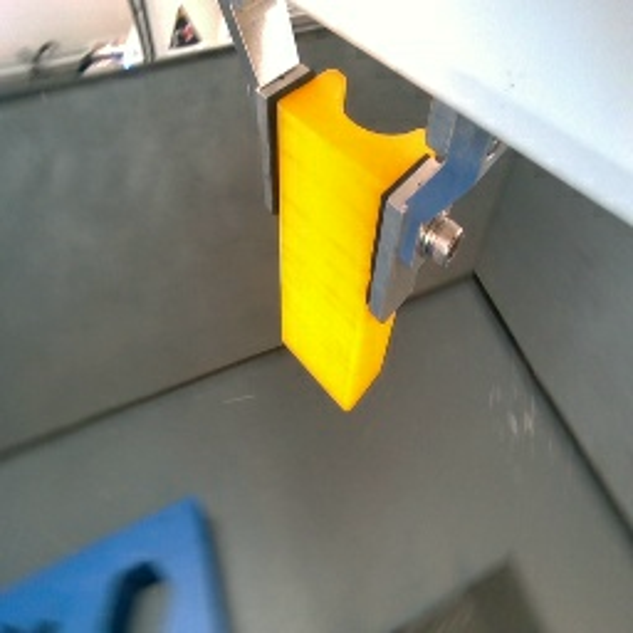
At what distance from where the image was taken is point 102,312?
13.45 inches

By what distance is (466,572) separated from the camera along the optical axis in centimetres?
30.6

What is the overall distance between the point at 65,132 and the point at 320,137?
28.9 cm

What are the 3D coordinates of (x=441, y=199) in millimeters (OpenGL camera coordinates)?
(35, 24, -103)

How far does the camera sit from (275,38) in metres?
0.127

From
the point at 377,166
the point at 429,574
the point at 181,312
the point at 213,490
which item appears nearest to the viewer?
the point at 377,166

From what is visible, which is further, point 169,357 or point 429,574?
point 169,357

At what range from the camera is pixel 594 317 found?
13.74 inches

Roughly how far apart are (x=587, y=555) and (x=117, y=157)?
0.463m

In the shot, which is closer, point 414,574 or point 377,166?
point 377,166

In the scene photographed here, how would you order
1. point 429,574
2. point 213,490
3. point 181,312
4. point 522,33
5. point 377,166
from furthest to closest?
point 181,312 → point 213,490 → point 429,574 → point 377,166 → point 522,33

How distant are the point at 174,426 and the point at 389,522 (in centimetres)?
20.2

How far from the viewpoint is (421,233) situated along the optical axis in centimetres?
10.7

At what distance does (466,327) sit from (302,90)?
332 millimetres

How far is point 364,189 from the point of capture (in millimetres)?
117

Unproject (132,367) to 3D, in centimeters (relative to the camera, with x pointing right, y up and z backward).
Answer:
(-16.3, -3.3, -35.6)

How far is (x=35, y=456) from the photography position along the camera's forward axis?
1.120ft

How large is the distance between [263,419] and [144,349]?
12.0 cm

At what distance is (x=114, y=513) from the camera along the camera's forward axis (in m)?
0.321

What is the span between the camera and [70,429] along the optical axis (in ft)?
1.152

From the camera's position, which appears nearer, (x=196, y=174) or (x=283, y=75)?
(x=283, y=75)

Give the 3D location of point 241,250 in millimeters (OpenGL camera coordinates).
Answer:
(-64, 48, -364)
